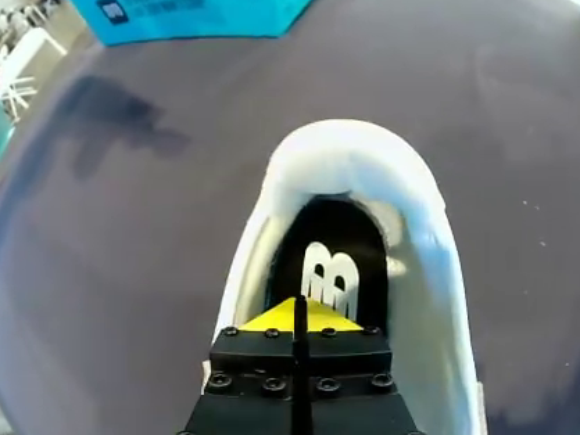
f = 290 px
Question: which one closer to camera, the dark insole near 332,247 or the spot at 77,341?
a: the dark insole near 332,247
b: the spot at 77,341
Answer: a

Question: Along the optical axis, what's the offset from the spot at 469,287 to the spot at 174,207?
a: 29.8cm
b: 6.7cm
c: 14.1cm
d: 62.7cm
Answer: b

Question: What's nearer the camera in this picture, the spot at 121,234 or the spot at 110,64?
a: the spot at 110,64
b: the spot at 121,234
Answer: b

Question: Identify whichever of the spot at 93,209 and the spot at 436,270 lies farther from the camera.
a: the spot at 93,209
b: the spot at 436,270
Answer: a

